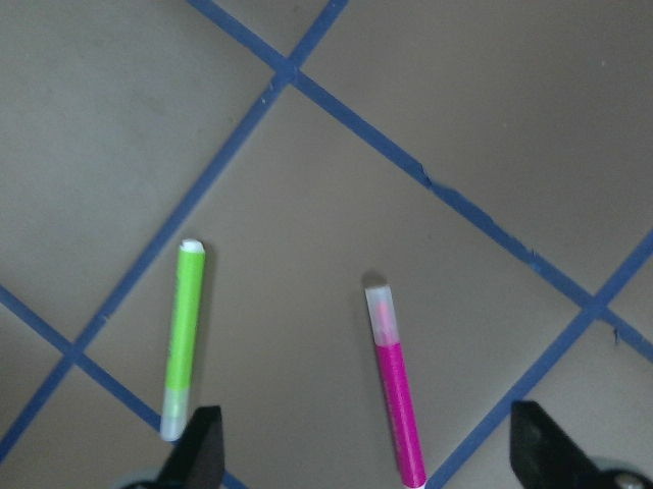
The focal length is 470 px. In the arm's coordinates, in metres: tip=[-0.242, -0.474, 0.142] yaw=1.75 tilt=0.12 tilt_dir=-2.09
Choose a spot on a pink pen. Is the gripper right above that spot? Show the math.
Pink pen: at (380, 295)
Going straight down, the gripper lands at: (368, 326)
Offset right in the picture ≈ 0.008 m
Offset up in the picture ≈ 0.021 m
Picture right, in the arm's axes = (cos(yaw), sin(yaw)) = (cos(1.75), sin(1.75)) = (-0.178, 0.984)
Picture up, in the arm's axes = (-sin(yaw), cos(yaw)) = (-0.984, -0.178)
Move = offset right × picture right + offset up × picture up = 0.008 × (-0.178, 0.984) + 0.021 × (-0.984, -0.178) = (-0.022, 0.004) m
Goal = tip + move = (-0.242, -0.474) + (-0.022, 0.004) = (-0.264, -0.470) m
Distance to move = √((-0.022)² + 0.004²) = 0.022 m
Lined up (within 0.02 m)? 0.022 ≥ 0.02, so no
